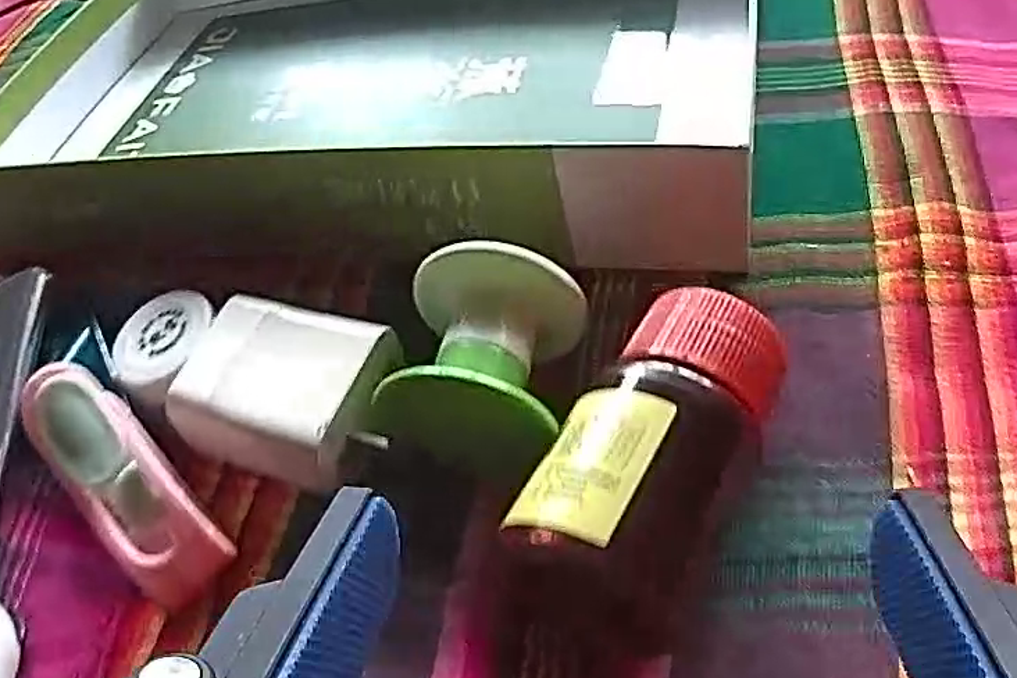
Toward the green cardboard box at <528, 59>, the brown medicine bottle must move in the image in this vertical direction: up.
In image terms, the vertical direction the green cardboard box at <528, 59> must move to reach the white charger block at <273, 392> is down.
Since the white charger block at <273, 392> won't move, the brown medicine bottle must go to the left in the image to meet it.
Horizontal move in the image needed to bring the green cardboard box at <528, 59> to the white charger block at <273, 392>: left.
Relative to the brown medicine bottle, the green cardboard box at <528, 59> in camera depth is farther.
